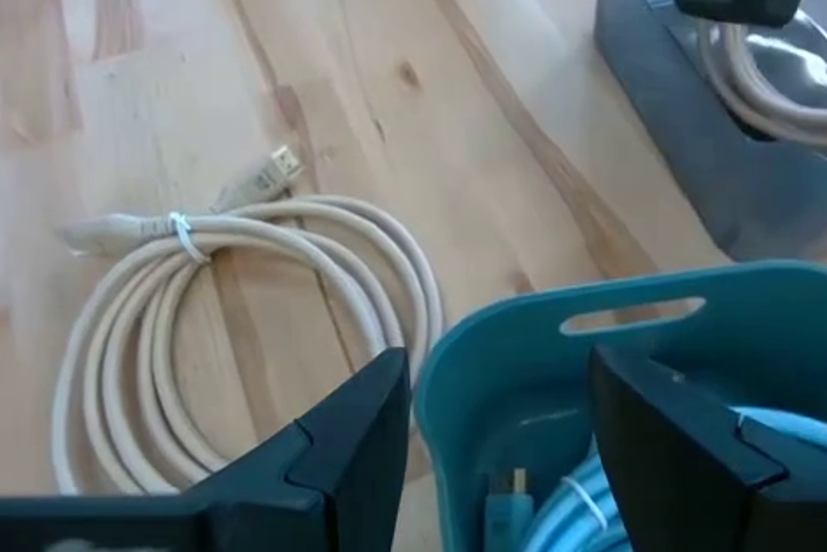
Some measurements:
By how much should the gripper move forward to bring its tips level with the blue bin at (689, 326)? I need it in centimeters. 8.2 cm
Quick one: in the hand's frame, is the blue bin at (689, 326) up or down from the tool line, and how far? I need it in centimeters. down by 2.7 cm
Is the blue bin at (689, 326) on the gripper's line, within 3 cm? no
